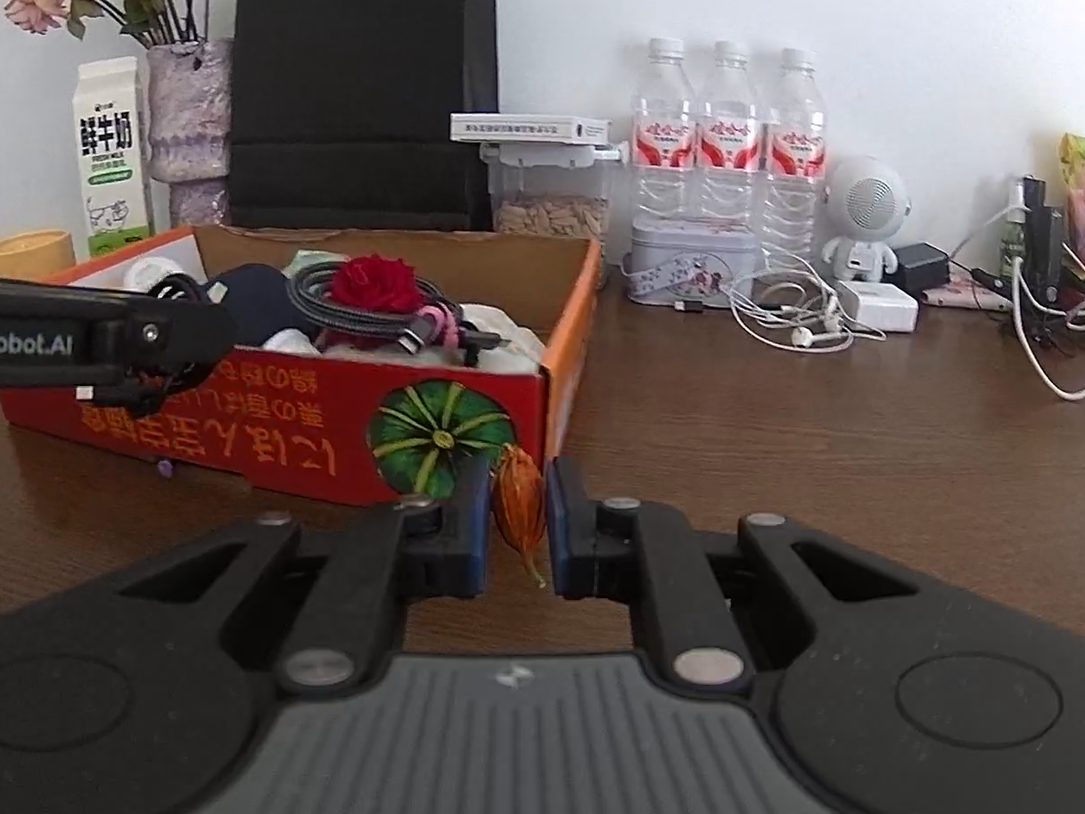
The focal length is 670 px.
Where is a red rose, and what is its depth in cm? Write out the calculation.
Pixel: (369, 281)
Edge pixels: (331, 279), (418, 287)
Size in pixels = sqrt((418 - 331)^2 + (287 - 279)^2) = 87 px
Physical size ≈ 4.4 cm
Depth = focal length * physical size / size in pixels = 670 * 4.4 / 87 = 33.9 cm
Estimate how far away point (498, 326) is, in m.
0.361
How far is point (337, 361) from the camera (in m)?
0.242
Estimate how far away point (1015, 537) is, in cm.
22.6
